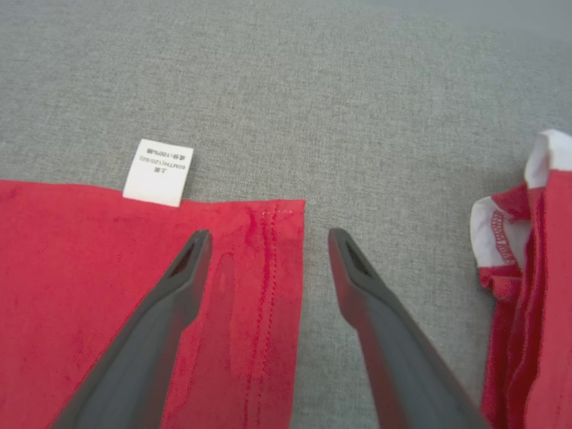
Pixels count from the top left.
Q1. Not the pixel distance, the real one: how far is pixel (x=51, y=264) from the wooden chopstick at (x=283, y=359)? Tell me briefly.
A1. This image doesn't seem to have a wooden chopstick in it.

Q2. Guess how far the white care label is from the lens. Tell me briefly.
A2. From the viewpoint of this photo, the white care label is 0.136 m away.

